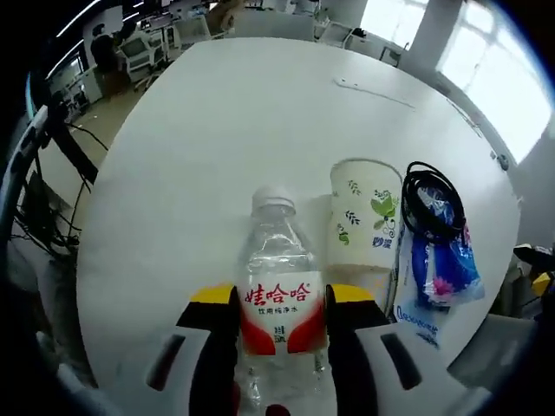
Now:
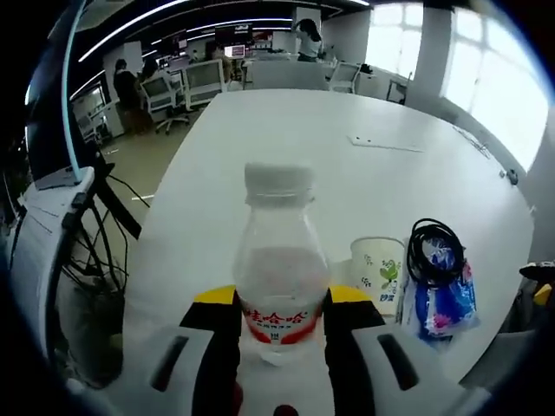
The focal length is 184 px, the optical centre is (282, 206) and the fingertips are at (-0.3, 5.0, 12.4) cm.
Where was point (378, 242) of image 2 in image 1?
[368, 165]
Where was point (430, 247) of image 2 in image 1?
[426, 196]
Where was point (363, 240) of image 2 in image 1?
[348, 162]
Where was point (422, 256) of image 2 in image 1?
[419, 202]
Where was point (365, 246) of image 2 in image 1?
[350, 170]
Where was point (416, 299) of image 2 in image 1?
[413, 255]
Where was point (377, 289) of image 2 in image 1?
[368, 228]
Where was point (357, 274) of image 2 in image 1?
[340, 206]
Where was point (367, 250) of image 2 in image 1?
[353, 174]
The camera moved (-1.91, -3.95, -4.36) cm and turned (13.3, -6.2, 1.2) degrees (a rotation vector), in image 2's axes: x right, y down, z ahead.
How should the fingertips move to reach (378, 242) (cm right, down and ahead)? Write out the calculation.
In image 1: (368, 165)
Lens distortion: too large to triangulate
Depth by eye ~ 16.6 cm
Right of the camera ~ 9.7 cm
Down from the camera ~ 3.6 cm
Offset = (right, down, depth) - fingertips = (9.7, 3.6, 16.6) - (-0.3, 5.0, 12.4) = (10.0, -1.4, 4.2) cm
Would closing now pinch that exact spot? no
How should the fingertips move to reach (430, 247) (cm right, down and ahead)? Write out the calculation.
In image 1: (426, 196)
Lens distortion: too large to triangulate
Depth by eye ~ 21.4 cm
Right of the camera ~ 23.2 cm
Down from the camera ~ 6.4 cm
Offset = (right, down, depth) - fingertips = (23.2, 6.4, 21.4) - (-0.3, 5.0, 12.4) = (23.5, 1.4, 9.0) cm
Would closing now pinch that exact spot? no
